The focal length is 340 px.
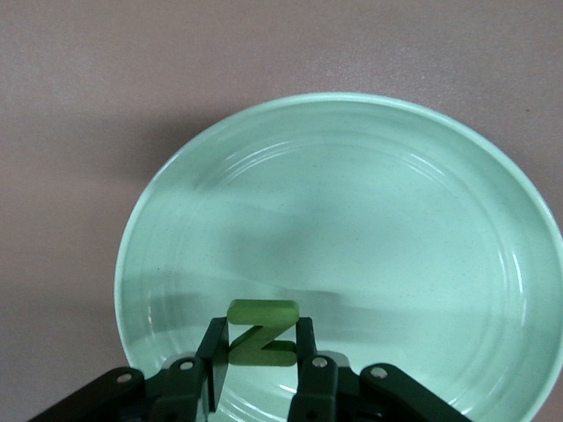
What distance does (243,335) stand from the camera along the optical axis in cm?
15.2

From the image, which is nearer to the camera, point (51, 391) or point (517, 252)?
point (517, 252)

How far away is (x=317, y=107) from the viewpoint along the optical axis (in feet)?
0.44

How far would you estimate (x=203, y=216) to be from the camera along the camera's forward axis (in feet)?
0.54

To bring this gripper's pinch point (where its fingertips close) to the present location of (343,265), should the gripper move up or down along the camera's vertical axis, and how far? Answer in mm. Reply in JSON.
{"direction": "up", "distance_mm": 34}

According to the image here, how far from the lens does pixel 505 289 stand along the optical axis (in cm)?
15.3

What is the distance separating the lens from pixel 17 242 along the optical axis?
0.19 meters

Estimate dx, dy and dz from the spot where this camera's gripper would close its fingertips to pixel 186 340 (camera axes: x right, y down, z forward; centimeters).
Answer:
(-4.0, 0.8, 1.6)

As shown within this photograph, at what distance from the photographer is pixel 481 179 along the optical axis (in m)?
0.14

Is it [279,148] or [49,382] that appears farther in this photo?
[49,382]

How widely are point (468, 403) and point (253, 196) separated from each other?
0.14 metres

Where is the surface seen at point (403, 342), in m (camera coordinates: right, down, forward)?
(0.060, 0.065, 0.170)

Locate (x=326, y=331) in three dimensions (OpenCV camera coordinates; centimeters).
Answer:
(2.2, 6.1, 17.3)

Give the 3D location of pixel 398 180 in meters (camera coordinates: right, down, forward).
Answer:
(0.051, -0.014, 0.151)

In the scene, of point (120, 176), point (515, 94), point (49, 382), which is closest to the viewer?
point (515, 94)

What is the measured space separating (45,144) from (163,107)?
2.63 inches

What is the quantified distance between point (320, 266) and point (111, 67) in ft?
0.45

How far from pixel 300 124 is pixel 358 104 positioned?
1.00 inches

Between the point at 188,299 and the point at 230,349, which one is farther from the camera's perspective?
the point at 188,299

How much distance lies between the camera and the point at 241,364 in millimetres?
151

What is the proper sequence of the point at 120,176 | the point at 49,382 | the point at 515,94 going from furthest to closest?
the point at 49,382, the point at 120,176, the point at 515,94

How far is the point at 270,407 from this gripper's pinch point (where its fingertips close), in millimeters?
51

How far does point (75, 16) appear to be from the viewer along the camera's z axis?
0.15 meters

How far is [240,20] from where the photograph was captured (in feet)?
0.48

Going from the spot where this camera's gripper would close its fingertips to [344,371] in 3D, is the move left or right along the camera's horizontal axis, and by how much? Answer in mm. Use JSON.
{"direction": "right", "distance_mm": 32}

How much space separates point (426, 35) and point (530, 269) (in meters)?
0.11

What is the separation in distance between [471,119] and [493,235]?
52 mm
